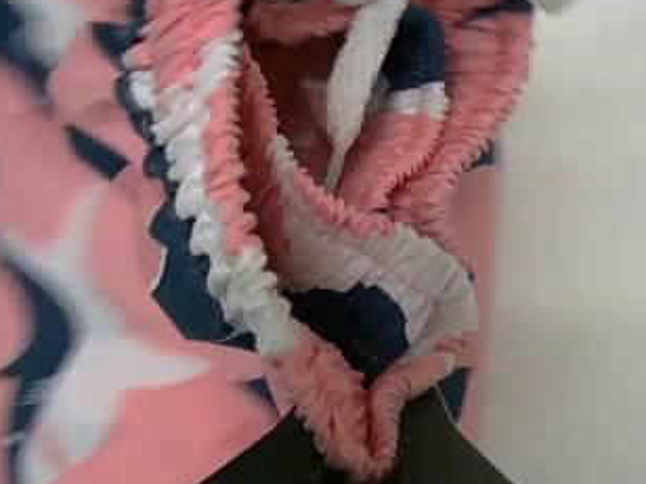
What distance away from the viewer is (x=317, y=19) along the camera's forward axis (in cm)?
12.9

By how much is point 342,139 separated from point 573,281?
20.9 centimetres

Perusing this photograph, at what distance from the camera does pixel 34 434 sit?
0.885 ft

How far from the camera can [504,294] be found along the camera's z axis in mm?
317

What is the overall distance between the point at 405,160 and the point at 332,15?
0.081 feet

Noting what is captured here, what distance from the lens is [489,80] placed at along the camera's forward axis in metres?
0.125

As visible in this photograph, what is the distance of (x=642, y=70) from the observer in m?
0.303

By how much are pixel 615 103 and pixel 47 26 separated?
8.02 inches

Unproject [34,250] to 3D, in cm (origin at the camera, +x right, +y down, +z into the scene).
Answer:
(-9.2, 0.3, 27.2)

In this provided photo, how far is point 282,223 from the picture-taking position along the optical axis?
0.390ft

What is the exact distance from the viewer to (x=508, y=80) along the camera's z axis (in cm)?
12.5

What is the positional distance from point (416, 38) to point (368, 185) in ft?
0.079

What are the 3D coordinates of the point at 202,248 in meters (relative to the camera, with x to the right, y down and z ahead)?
(-0.016, 0.001, 0.111)

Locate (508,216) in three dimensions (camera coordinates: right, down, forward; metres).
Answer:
(0.072, -0.009, 0.314)

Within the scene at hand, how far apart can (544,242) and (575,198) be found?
0.021 m

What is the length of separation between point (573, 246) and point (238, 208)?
0.230 meters

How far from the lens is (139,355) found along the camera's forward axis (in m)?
0.260

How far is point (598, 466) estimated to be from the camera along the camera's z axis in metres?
0.321
